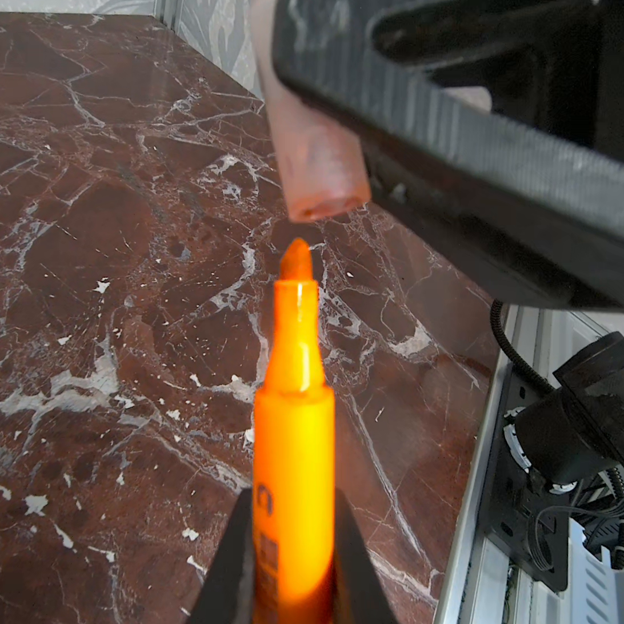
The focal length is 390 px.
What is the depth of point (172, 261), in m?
0.335
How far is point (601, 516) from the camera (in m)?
0.325
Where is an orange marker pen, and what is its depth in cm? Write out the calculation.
Location: (294, 399)
Opposite edges: (255, 437), (334, 437)
Span in the image = 334 - 255 = 79 px
Physical span ≈ 1.4 cm
Distance from the camera = focal length * physical span / span in the image = 390 * 1.4 / 79 = 6.9 cm
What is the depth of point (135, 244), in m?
0.331
